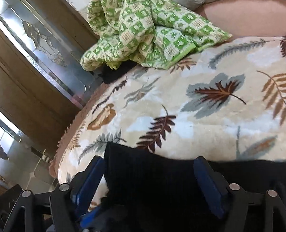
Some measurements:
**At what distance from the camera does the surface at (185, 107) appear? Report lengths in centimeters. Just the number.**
32.1

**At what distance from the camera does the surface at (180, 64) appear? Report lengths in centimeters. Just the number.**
44.1

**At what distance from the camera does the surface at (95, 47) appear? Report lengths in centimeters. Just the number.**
59.4

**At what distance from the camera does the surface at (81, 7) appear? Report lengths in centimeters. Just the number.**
89.6

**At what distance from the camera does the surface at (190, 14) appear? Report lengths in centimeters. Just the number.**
39.2

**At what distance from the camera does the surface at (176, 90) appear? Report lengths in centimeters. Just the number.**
38.0

